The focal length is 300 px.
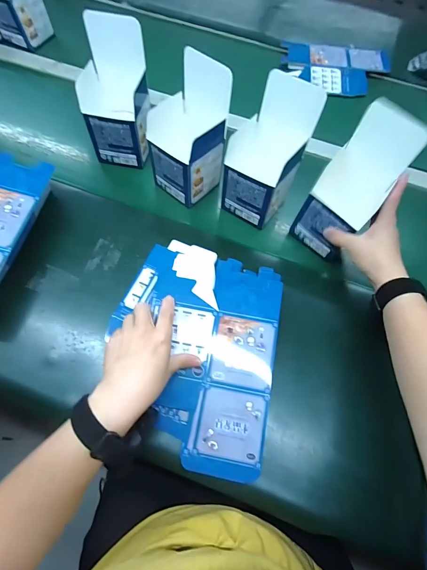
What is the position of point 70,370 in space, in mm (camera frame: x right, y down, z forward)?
(-183, 109, 386)

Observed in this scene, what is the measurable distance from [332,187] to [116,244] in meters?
0.318

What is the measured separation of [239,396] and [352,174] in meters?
0.315

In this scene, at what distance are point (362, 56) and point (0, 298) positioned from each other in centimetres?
85.2

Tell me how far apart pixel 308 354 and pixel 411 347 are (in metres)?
0.126

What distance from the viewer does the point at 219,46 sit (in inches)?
26.66

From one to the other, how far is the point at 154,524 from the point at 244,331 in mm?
274

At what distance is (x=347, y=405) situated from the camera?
1.260 ft

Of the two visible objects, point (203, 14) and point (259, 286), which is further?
point (203, 14)

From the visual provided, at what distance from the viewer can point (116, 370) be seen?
30.5 cm

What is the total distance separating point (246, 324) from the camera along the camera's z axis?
0.396 m

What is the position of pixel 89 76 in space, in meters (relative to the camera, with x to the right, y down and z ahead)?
(-0.186, -0.311, 0.451)

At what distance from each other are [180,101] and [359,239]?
1.061 ft

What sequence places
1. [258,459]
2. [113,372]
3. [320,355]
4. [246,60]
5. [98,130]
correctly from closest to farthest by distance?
1. [113,372]
2. [258,459]
3. [320,355]
4. [98,130]
5. [246,60]

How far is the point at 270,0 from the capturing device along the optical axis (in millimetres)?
772

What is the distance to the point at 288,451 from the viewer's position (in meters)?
0.364

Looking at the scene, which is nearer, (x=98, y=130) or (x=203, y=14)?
(x=98, y=130)

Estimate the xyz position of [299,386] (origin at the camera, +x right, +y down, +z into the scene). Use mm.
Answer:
(112, 132, 392)

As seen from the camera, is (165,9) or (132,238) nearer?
(132,238)

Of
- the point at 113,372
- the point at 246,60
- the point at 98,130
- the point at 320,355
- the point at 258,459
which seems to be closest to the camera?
the point at 113,372

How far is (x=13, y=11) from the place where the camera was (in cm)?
57.8

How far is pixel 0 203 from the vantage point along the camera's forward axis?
1.352 feet

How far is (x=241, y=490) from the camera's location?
1.154ft
